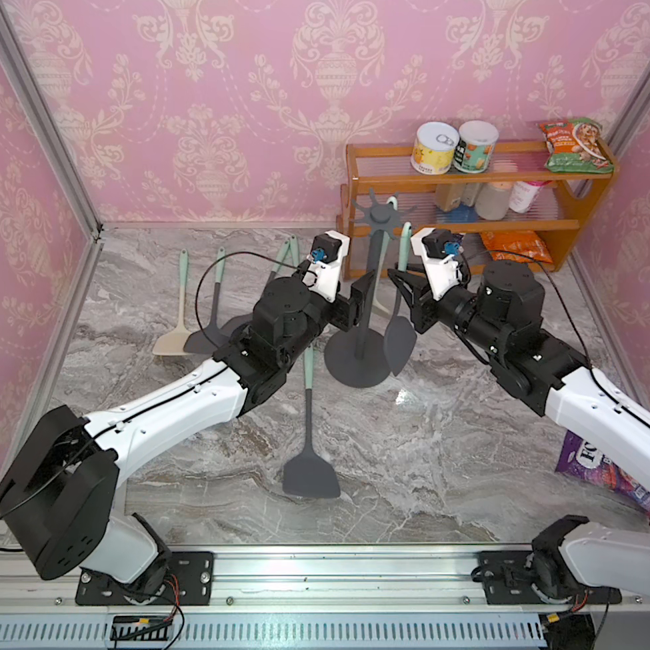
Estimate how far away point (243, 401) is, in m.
0.58
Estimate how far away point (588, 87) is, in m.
0.97
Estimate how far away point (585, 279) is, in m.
1.18
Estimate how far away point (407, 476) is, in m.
0.85
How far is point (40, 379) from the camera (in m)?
1.02
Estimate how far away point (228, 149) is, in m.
1.08
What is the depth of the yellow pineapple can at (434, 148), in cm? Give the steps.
Edge pixels: (434, 121), (434, 175)
Actual size ≈ 9.8 cm
Apparent size = 175 - 121 = 54 px
Focal length ≈ 500 px
Distance from the camera = focal length · actual size / apparent size = 500 · 9.8 / 54 = 90.7 cm
